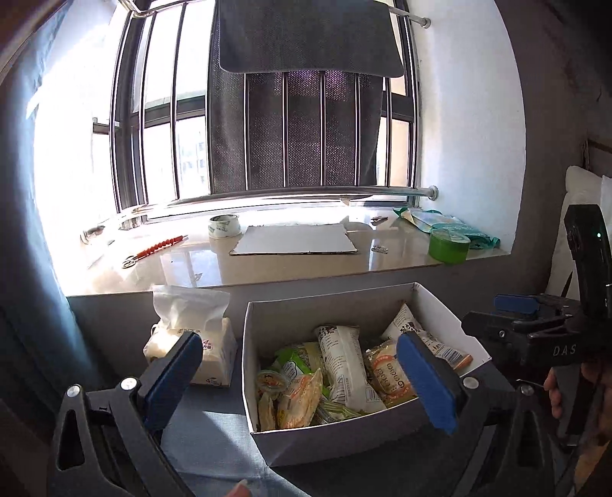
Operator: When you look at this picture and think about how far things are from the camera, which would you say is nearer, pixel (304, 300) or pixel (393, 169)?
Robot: pixel (304, 300)
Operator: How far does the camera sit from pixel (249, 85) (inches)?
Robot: around 23.1 in
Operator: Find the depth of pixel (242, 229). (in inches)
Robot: around 25.9 in
